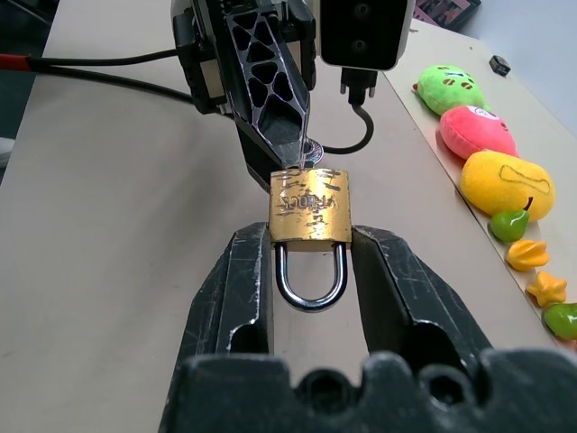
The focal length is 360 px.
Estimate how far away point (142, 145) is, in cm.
25.7
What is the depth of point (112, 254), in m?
0.200
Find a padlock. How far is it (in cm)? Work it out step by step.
Location: (309, 218)
Edges: (310, 169), (310, 311)
Span in pixels = 311 − 169 = 142 px
Physical span ≈ 4.3 cm
Depth = focal length × physical span ÷ span in pixels = 360 × 4.3 ÷ 142 = 10.9 cm
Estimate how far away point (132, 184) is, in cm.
23.4
